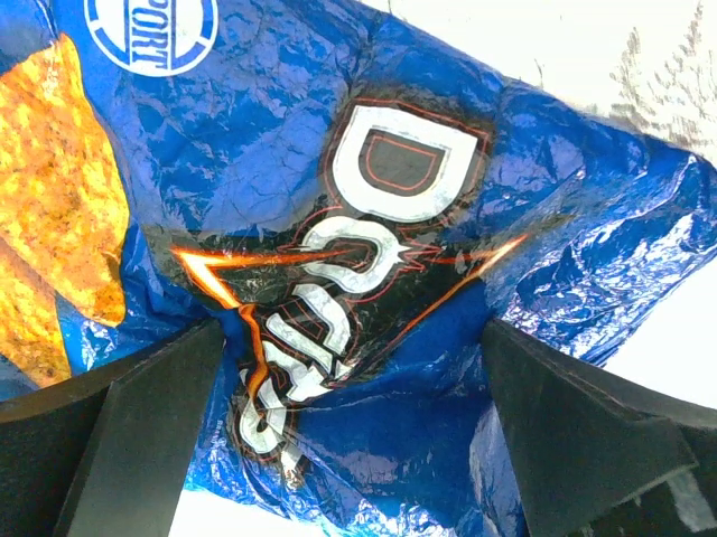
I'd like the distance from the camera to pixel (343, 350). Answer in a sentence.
From the lens, pixel (343, 350) is about 0.133 m away.

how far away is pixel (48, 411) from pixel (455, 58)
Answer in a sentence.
distance from pixel (455, 58) to pixel (48, 411) is roughly 0.122 m

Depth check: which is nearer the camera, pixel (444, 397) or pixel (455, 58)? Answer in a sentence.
Of pixel (444, 397) and pixel (455, 58), the shallower in depth is pixel (455, 58).

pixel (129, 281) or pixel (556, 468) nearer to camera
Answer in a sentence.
Of pixel (129, 281) and pixel (556, 468), nearest the camera position is pixel (556, 468).

